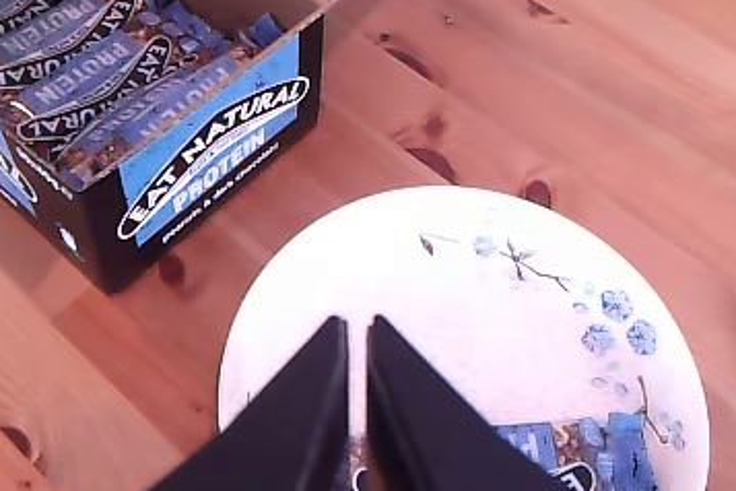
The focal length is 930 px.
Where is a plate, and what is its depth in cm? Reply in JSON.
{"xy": [518, 304], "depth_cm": 42.4}
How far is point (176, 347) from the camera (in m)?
0.415
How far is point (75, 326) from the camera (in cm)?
41.9
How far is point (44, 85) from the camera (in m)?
0.471
